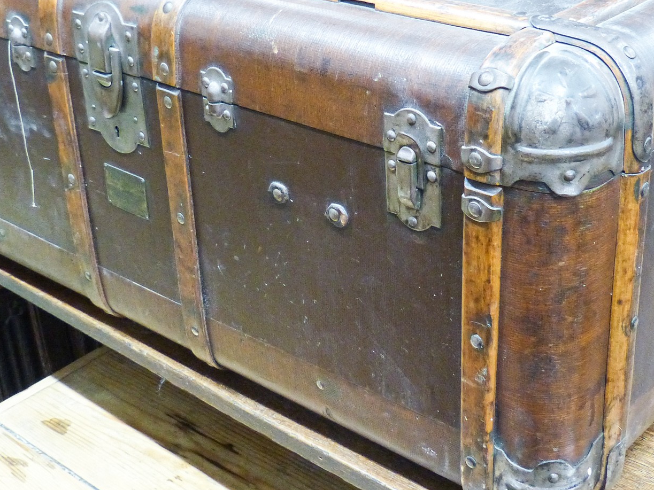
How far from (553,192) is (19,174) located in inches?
31.1

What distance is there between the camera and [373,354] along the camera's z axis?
1.01 m

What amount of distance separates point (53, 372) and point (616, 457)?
121 cm

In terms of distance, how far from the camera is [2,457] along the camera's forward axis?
58.1 inches

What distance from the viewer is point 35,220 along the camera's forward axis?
1.36m

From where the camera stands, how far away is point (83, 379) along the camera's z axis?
64.3 inches

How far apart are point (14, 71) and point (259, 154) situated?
41 cm

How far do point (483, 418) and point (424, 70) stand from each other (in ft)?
1.06

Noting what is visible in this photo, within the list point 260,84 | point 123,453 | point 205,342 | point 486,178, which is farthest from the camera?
point 123,453

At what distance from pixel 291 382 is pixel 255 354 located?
55 millimetres

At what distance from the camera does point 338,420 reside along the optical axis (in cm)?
110

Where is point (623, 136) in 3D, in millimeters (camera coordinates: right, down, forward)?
(245, -89, 830)

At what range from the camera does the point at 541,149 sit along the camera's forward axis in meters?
0.80

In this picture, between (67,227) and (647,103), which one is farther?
(67,227)

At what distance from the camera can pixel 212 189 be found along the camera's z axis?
1.10 meters

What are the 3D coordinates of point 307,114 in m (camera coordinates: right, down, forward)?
(-0.02, -0.12, 0.96)

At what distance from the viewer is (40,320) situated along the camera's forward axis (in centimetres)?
195

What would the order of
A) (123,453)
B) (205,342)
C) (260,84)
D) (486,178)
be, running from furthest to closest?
1. (123,453)
2. (205,342)
3. (260,84)
4. (486,178)

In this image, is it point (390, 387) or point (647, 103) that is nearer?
point (647, 103)

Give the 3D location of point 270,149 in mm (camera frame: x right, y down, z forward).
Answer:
(-57, -95, 1018)

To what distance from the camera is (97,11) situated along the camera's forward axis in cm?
112

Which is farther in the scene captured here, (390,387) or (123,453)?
(123,453)

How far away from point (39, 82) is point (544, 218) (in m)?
0.69
